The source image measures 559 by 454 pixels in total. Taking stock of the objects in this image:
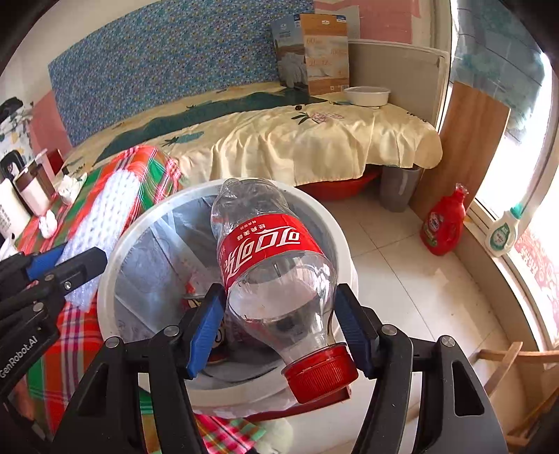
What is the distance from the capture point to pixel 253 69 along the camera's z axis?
3.693 ft

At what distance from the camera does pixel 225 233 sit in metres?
0.124

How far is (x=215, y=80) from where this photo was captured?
111.5cm

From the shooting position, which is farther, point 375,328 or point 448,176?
point 448,176

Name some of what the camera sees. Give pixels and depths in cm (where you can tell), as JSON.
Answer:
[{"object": "empty clear cola bottle", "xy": [269, 251]}, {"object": "bin", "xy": [115, 272], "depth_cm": 17.5}, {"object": "white bottle", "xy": [503, 234]}, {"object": "bubble wrap", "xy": [105, 217], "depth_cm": 23.4}, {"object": "red detergent bottle", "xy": [444, 224], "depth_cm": 66.0}]

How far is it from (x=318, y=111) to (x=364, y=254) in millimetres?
565

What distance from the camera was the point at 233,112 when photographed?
0.807 meters

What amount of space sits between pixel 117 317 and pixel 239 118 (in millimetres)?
732

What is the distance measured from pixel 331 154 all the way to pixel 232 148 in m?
0.285

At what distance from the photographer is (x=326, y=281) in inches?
3.97

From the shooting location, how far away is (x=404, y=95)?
71.0cm

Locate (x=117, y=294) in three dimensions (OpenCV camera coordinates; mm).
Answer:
(-161, 60, 166)

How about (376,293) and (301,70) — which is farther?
(301,70)

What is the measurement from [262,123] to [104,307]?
0.632 metres

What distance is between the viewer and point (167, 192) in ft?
1.409

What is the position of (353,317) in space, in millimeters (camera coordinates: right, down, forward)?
(33, 36, 85)

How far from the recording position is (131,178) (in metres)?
0.306
